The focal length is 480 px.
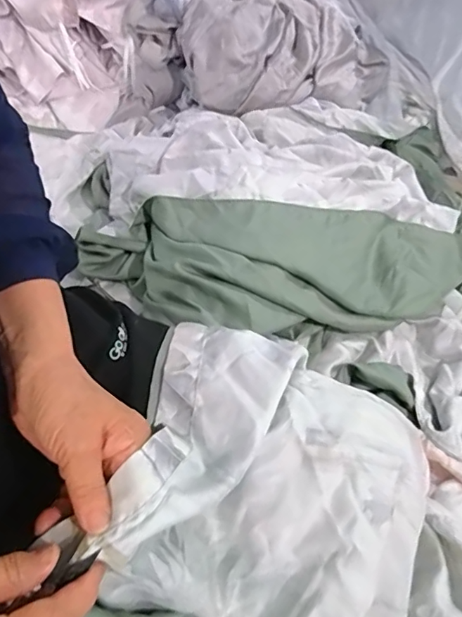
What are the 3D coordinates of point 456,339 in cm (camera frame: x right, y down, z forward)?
(41.0, 5.8, 90.4)

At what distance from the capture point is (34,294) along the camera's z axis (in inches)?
12.88

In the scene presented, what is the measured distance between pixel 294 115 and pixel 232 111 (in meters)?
0.14

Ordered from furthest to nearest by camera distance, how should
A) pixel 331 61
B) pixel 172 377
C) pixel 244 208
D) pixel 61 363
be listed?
pixel 331 61 → pixel 244 208 → pixel 172 377 → pixel 61 363

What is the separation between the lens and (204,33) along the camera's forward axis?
1.08 metres

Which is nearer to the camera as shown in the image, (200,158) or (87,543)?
(87,543)

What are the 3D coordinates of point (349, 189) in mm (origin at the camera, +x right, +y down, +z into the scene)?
(223, -225, 930)

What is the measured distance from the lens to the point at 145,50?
1.16 meters

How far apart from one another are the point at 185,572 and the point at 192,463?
0.246 feet

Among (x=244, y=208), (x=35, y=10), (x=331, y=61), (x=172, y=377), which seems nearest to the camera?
(x=172, y=377)

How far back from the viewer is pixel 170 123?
109.6 centimetres

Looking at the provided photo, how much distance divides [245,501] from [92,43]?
3.928ft

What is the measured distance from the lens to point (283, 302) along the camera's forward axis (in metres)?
0.79

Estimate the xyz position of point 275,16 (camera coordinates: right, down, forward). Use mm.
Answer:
(101, -676, 1139)

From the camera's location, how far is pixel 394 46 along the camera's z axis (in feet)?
4.79

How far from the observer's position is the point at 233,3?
3.526 feet

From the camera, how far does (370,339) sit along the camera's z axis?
871mm

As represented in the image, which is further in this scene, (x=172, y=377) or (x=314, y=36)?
(x=314, y=36)

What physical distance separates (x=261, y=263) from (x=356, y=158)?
0.38 m

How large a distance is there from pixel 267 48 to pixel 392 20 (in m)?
0.65

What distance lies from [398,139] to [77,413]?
1.14 m

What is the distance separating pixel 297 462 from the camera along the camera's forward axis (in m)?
0.37

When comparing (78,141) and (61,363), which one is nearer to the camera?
(61,363)
